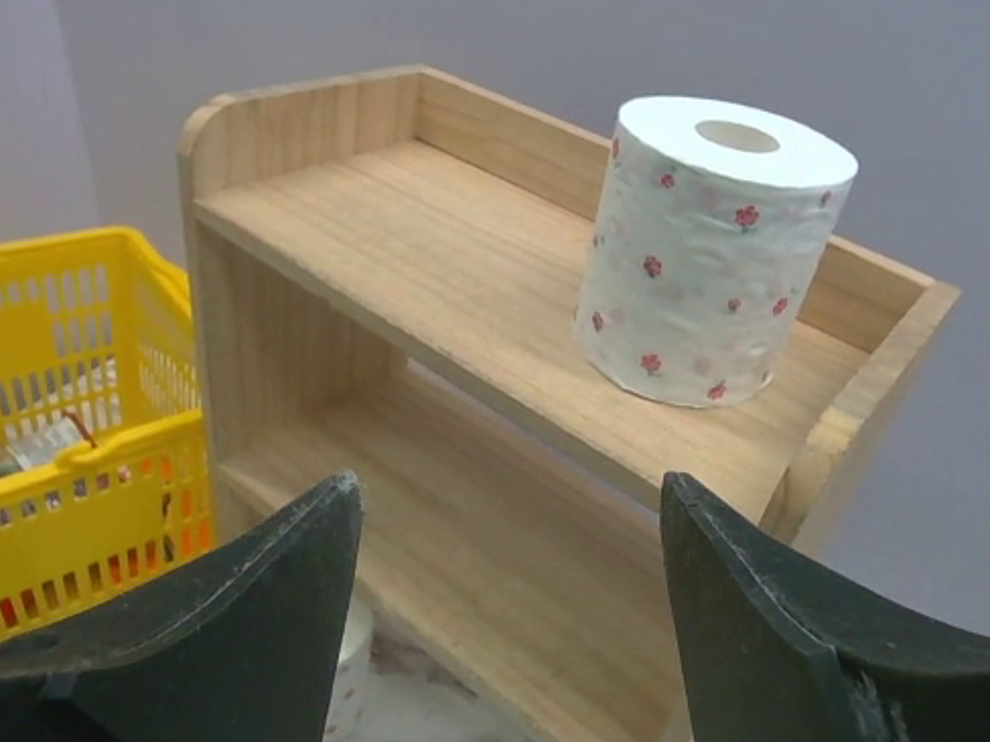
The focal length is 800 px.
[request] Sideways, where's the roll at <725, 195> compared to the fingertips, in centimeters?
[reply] Something like 8.2 cm right.
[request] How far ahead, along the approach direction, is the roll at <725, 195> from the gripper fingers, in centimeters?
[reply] The roll at <725, 195>: 18.3 cm.
